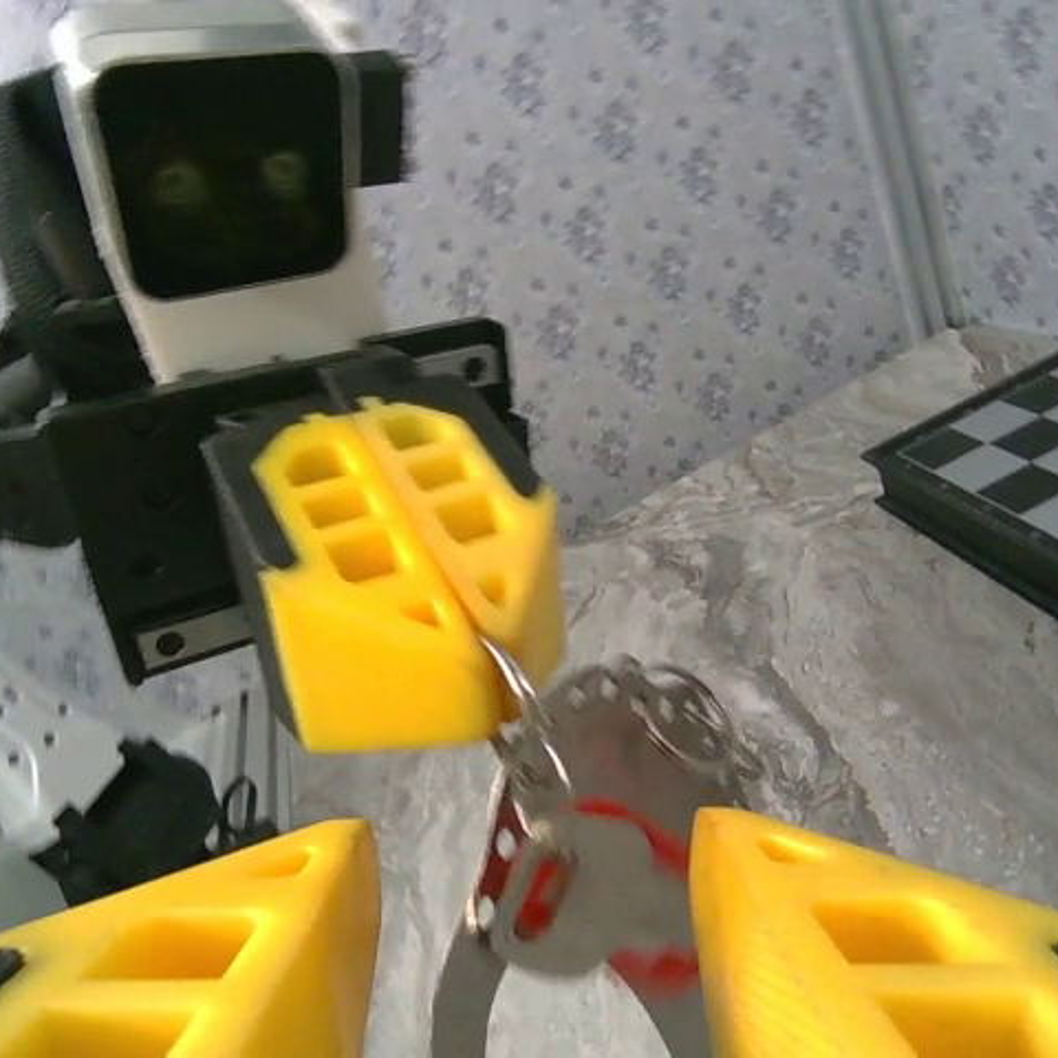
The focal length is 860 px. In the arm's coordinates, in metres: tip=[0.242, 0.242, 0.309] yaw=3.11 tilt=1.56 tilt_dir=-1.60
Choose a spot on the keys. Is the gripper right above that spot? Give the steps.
Keys: pixel (594, 856)
Going straight down, the gripper lands: below the image
Gap right in the image: about 0.000 m
Gap up in the image: about 0.020 m
Image right, in the arm's axes = (cos(yaw), sin(yaw)) = (cos(3.11), sin(3.11)) = (-1.000, 0.032)
Image up, in the arm's axes = (-sin(yaw), cos(yaw)) = (-0.032, -1.000)
Move = gap right * image right + gap up * image up = 0.000 * (-1.000, 0.032) + 0.020 * (-0.032, -1.000) = (-0.001, -0.020) m
Goal = tip + move = (0.242, 0.242) + (-0.001, -0.020) = (0.241, 0.222) m
Distance to move = sqrt((-0.001)^2 + (-0.020)^2) = 0.02002 m
Lined up (within 0.02 m)? 0.02002 >= 0.02, so no
